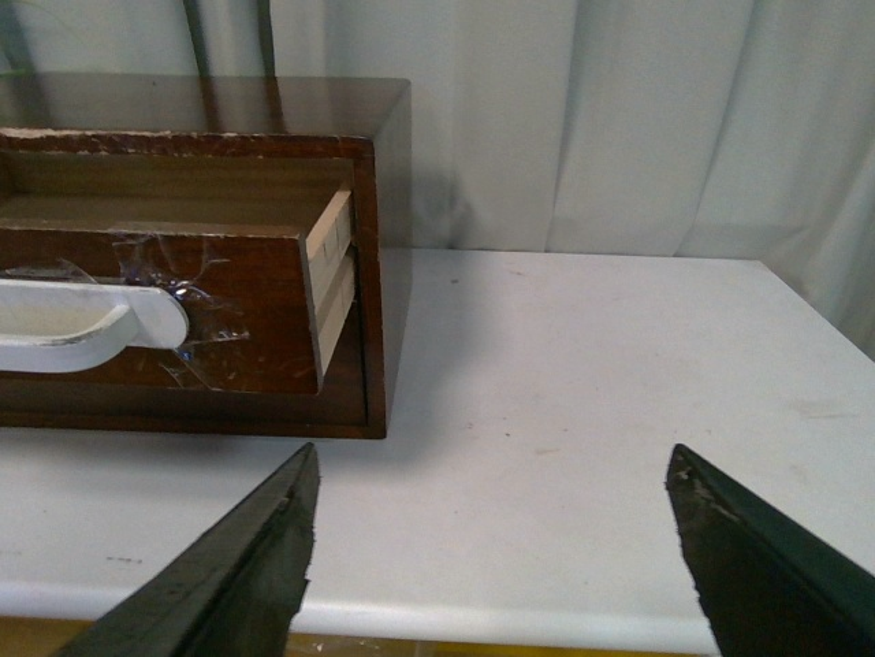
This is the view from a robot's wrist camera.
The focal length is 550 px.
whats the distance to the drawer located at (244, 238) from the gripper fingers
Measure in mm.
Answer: 149 millimeters, roughly.
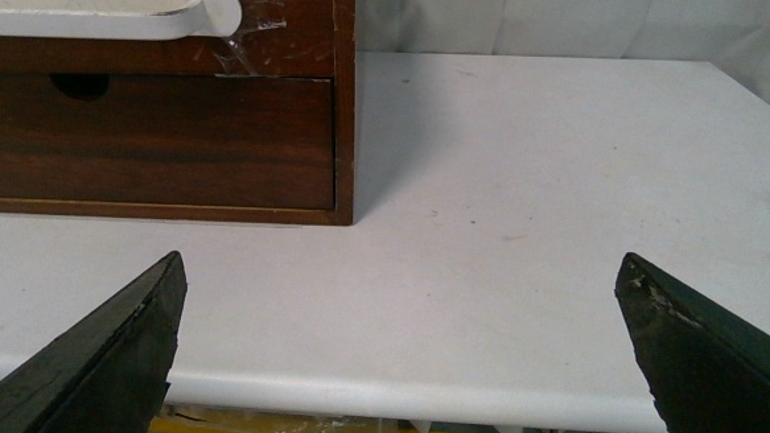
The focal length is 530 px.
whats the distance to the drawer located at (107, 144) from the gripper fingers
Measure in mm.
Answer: 309 millimeters, roughly.
